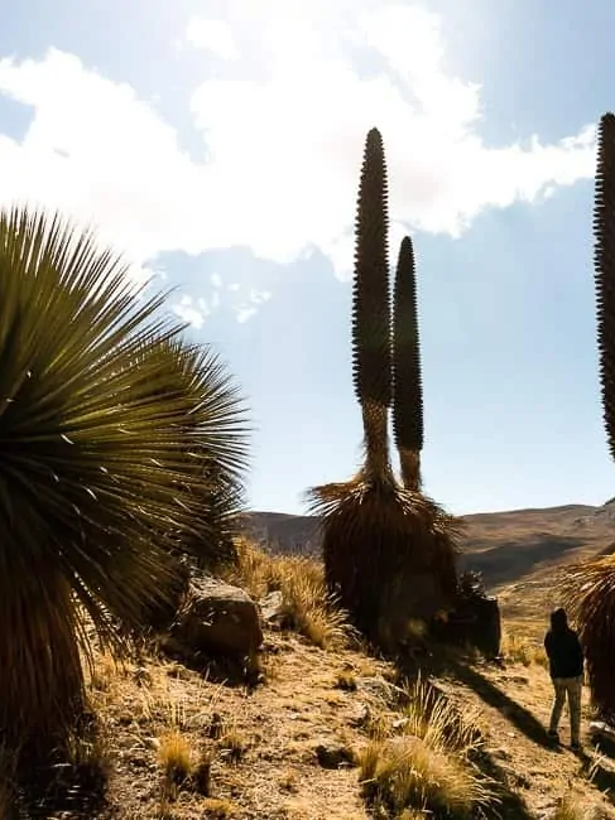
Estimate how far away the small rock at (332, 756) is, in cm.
635.9
